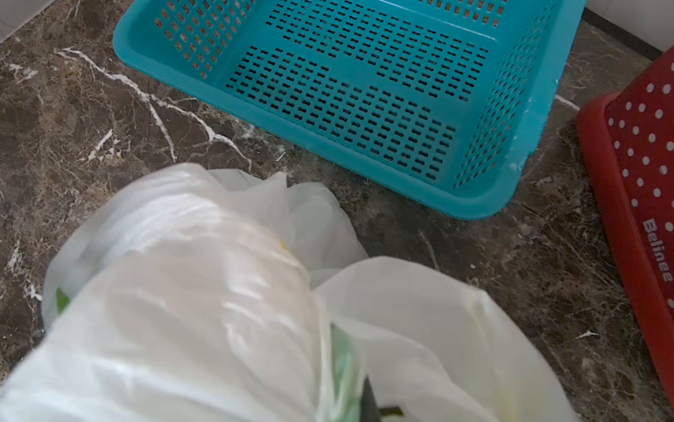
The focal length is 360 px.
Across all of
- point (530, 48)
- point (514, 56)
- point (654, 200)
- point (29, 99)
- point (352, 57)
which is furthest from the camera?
point (29, 99)

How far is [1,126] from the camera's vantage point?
423 millimetres

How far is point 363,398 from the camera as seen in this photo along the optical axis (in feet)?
0.273

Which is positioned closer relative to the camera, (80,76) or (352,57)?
(352,57)

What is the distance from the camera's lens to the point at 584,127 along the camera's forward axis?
1.090 feet

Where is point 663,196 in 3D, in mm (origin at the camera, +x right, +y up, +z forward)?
(237, 10, 261)

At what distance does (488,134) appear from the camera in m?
0.307

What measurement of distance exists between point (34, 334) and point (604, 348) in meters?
0.517

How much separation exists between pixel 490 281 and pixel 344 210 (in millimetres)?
146

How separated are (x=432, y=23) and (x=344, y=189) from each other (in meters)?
0.209

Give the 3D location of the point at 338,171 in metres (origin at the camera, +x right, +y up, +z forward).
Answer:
(0.002, 0.039, 0.368)

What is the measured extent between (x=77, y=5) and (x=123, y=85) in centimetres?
15.0

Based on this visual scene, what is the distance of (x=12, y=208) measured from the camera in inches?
15.51

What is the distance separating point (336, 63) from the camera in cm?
39.7

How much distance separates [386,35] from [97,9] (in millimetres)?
381

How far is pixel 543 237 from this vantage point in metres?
0.334

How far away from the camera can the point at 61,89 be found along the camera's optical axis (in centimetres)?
42.9

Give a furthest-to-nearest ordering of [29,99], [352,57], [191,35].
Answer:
1. [29,99]
2. [352,57]
3. [191,35]

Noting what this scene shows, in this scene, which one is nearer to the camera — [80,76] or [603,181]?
[603,181]

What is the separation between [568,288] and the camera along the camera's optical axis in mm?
322

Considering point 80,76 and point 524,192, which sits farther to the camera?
point 80,76

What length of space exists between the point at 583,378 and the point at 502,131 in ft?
0.655

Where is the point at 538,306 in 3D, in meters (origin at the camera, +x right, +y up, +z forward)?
(0.176, -0.076, 0.321)
